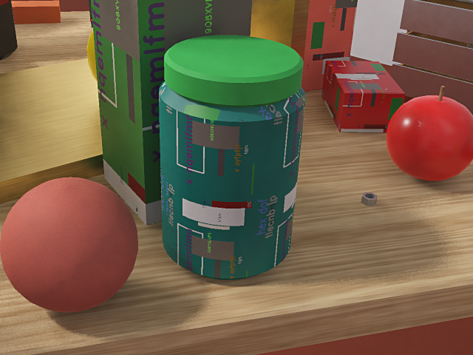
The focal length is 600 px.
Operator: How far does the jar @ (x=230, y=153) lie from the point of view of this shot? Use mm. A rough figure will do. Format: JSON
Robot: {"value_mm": 289}
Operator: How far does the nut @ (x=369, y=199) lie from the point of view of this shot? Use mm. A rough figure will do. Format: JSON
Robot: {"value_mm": 407}
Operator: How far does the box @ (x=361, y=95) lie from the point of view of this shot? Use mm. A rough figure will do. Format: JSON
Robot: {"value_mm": 493}
